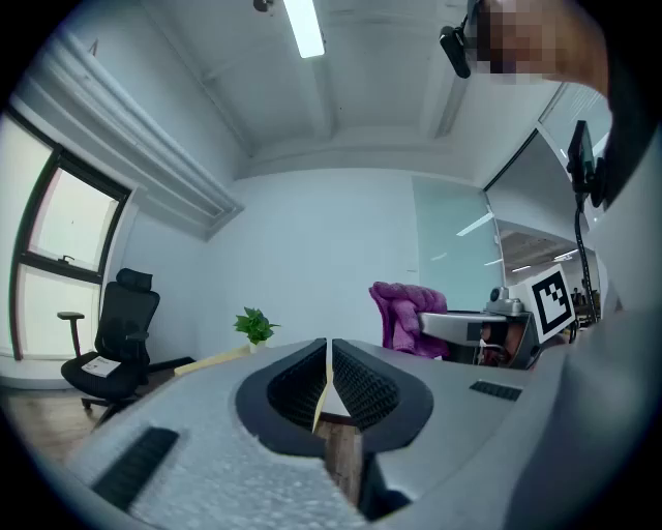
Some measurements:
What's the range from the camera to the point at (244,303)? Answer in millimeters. About 1457 mm
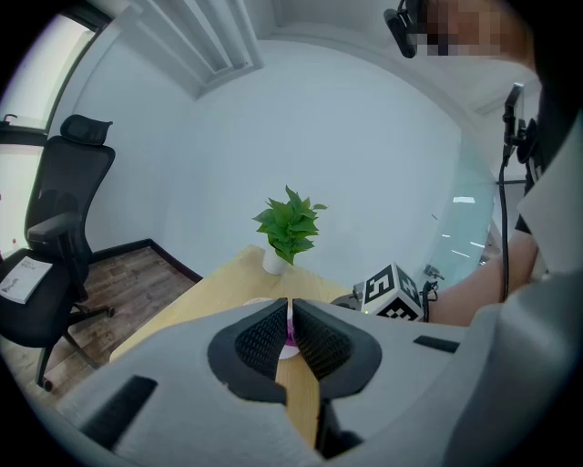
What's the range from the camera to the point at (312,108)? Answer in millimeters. About 806 mm
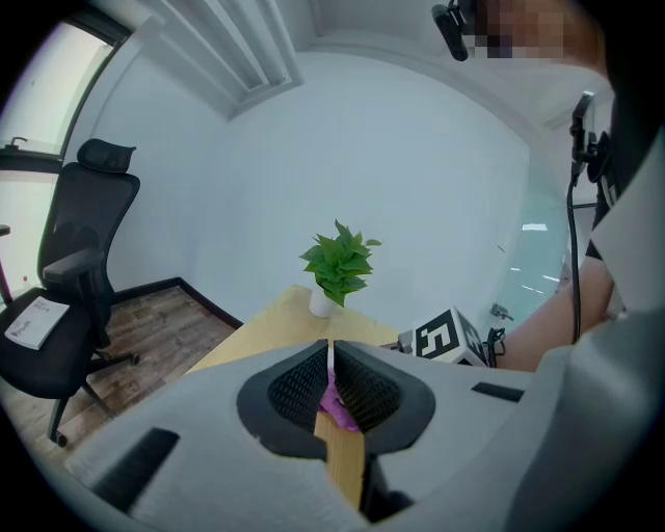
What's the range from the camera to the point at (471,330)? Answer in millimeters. About 132 mm
